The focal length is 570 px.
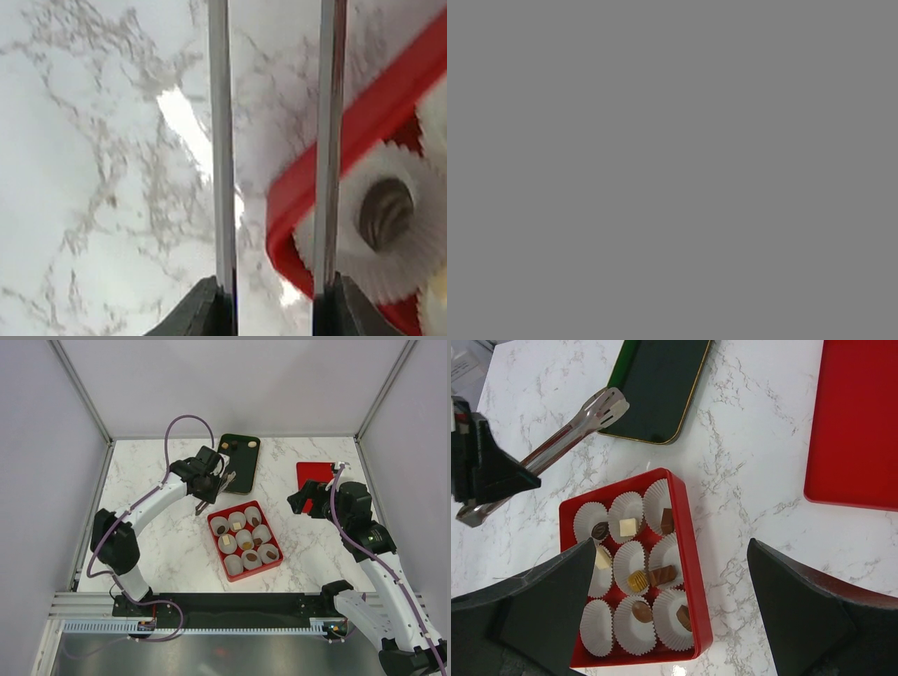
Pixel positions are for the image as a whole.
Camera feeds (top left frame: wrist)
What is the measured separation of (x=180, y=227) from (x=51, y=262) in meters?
0.070

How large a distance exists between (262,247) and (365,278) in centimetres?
5.5

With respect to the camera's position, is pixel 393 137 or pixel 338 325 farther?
pixel 393 137

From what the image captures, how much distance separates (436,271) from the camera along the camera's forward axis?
25.6cm

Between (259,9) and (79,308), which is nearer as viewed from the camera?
(259,9)

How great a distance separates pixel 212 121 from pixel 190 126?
0.42 inches

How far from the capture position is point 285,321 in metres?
0.301

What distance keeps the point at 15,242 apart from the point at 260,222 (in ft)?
0.412

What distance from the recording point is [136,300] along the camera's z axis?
0.304m

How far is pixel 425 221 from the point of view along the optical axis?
0.857 feet

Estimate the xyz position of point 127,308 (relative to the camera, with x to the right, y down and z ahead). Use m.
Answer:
(-0.051, 0.075, 0.307)

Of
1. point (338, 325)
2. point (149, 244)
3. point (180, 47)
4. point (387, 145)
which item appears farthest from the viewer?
point (149, 244)

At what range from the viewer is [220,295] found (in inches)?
4.96

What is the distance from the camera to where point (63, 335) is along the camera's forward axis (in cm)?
31.4

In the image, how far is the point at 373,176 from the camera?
10.27 inches

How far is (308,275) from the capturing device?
0.248 meters

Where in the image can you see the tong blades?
[221, 124]

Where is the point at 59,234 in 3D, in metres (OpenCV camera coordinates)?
(-0.082, 0.034, 0.297)
